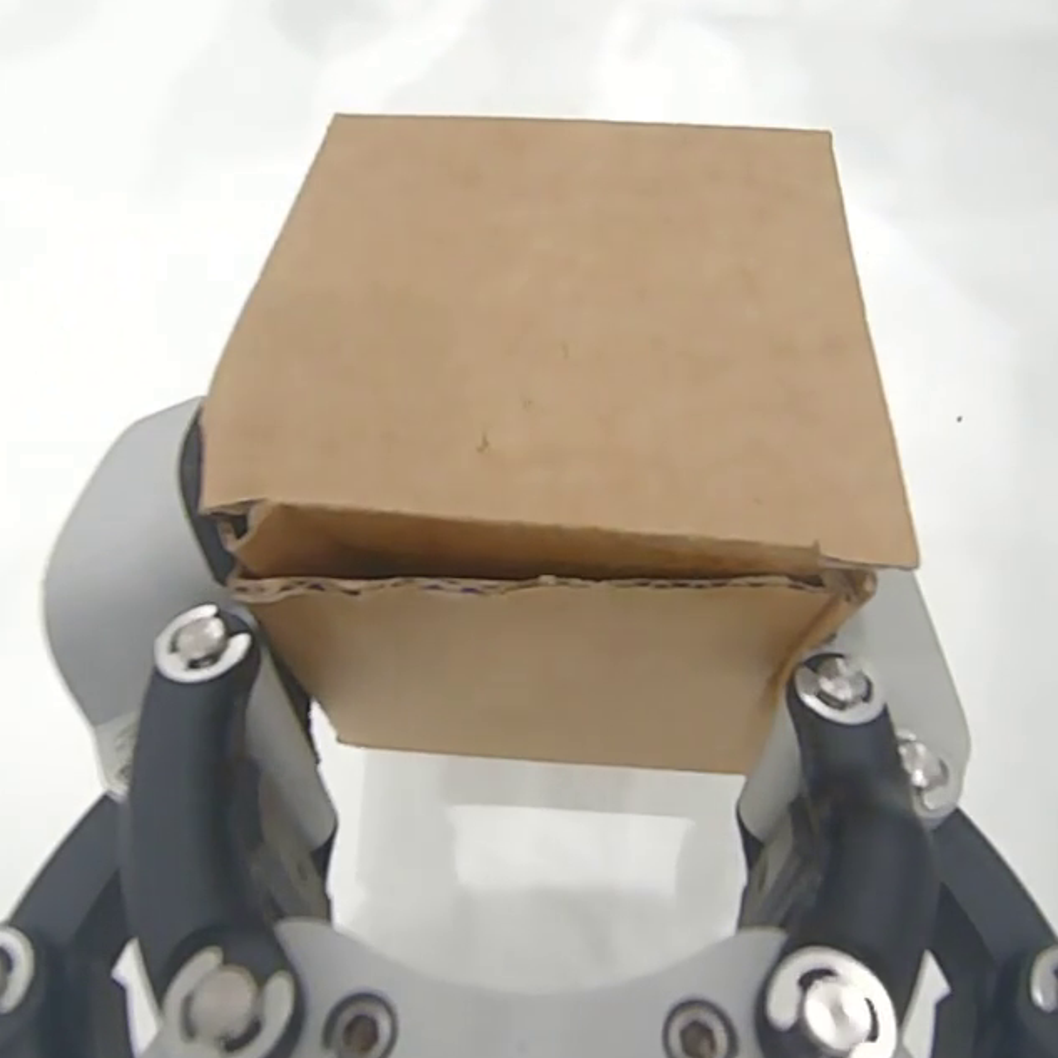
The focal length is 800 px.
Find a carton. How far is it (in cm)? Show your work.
Location: (555, 353)
Endpoints: (202, 427), (899, 457)
Span in the image = √((899 - 202)² + (457 - 427)²) = 698 px
Physical span ≈ 7.8 cm
Depth = focal length × physical span / span in the image = 800 × 7.8 / 698 = 8.9 cm
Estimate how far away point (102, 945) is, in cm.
8.1
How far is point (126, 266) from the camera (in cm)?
28.6
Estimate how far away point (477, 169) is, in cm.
11.8
